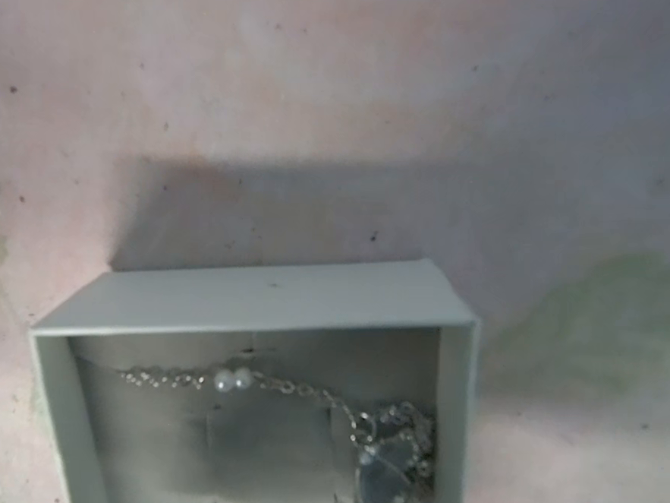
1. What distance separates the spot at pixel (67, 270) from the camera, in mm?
109 millimeters
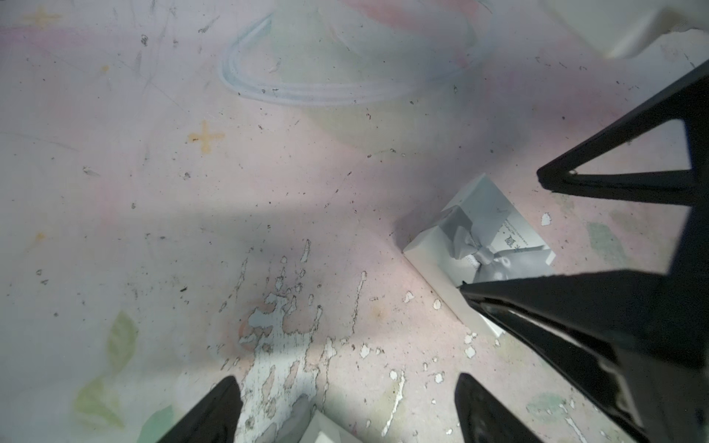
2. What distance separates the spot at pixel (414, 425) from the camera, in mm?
169 millimeters
